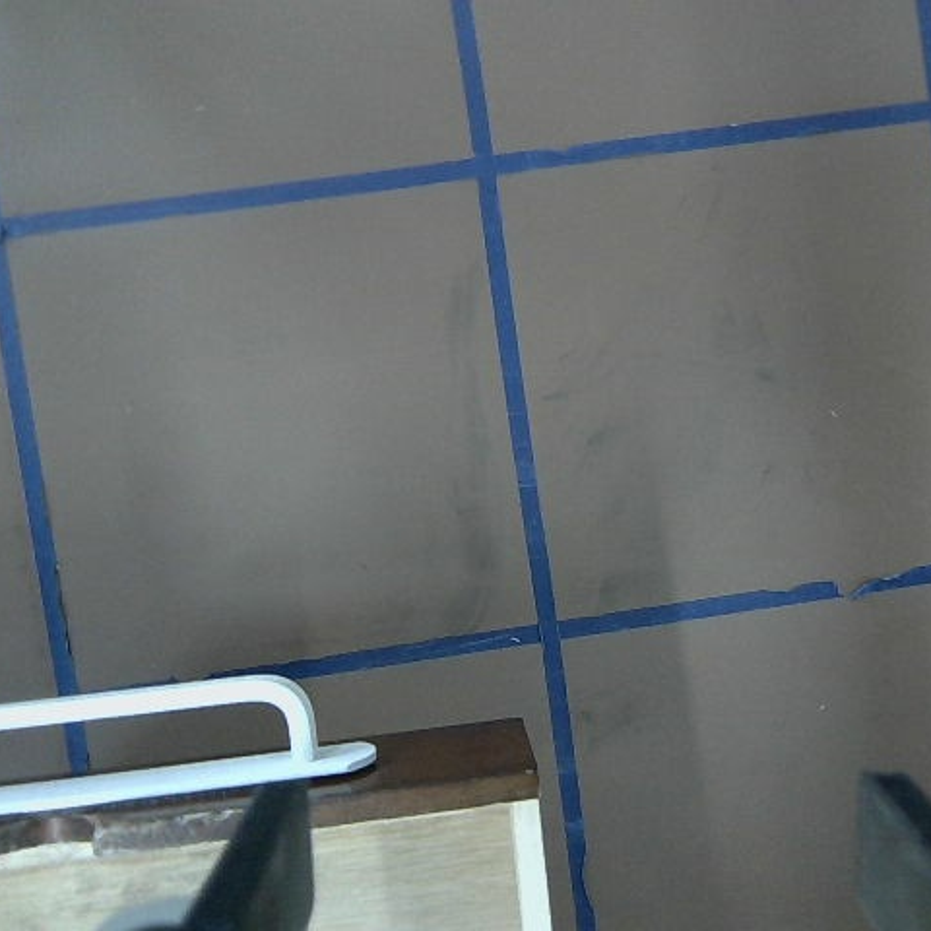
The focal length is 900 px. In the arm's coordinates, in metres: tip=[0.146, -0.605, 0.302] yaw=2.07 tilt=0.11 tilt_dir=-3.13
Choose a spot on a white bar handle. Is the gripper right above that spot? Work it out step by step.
White bar handle: at (305, 761)
Spot straight below the gripper: (507, 579)
Gap right in the image ≈ -0.076 m
Gap up in the image ≈ -0.042 m
Image right, in the arm's axes = (cos(yaw), sin(yaw)) = (cos(2.07), sin(2.07)) = (-0.479, 0.878)
Image up, in the arm's axes = (-sin(yaw), cos(yaw)) = (-0.878, -0.479)
Move = gap right × image right + gap up × image up = -0.076 × (-0.479, 0.878) + (-0.042) × (-0.878, -0.479) = (0.073, -0.047) m
Goal = tip + move = (0.146, -0.605) + (0.073, -0.047) = (0.219, -0.652) m
Distance to move = √(0.073² + (-0.047)²) = 0.087 m
Lined up (within 0.02 m)? 0.087 ≥ 0.02, so no
